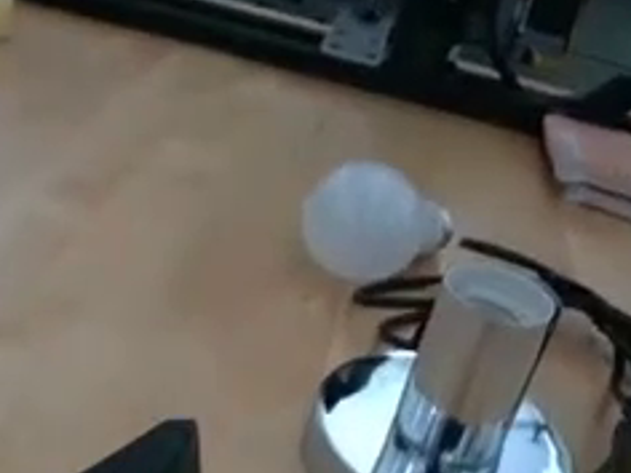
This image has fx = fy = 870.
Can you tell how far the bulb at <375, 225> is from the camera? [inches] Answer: 16.2 inches
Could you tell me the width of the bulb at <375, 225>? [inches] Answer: 2.3 inches
